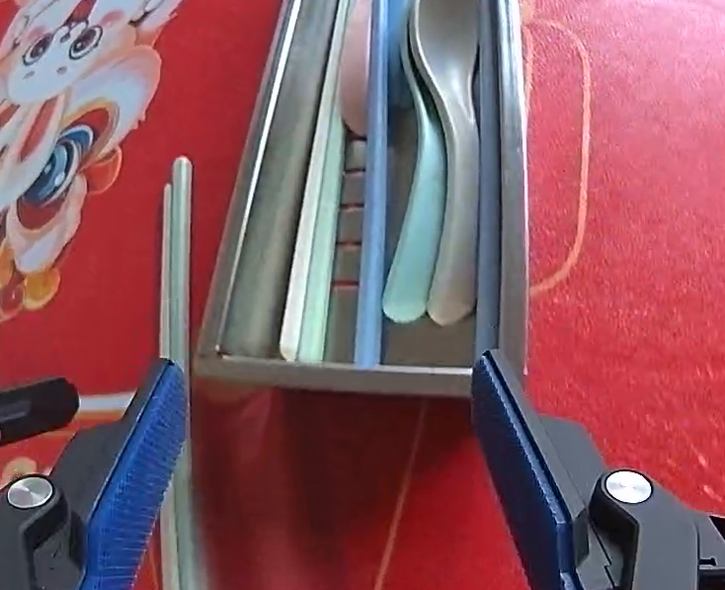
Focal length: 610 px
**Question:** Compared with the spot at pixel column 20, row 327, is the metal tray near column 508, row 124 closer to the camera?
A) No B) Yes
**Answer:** B

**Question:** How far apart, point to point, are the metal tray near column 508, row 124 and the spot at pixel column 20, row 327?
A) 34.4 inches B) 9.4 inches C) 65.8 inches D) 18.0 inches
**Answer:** B

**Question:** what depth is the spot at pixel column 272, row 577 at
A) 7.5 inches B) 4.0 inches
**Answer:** A

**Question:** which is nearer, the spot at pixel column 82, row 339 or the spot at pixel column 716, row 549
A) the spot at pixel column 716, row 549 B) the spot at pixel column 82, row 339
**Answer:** A

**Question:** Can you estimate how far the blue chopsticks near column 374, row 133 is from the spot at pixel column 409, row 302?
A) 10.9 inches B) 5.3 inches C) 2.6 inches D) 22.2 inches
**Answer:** C

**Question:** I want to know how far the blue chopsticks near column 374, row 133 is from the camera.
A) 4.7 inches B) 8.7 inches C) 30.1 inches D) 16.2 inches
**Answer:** B

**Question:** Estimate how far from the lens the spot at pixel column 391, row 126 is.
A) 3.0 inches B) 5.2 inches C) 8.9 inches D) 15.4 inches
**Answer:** C

